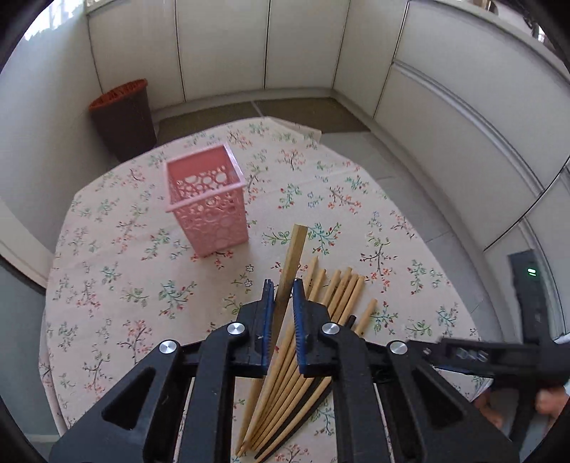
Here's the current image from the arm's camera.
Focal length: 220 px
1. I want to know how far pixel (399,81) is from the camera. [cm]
63.0 centimeters
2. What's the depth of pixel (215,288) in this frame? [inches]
9.4 inches
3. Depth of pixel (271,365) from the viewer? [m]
0.199 meters
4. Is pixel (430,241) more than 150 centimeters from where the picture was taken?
No
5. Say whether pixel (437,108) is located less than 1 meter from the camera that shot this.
Yes
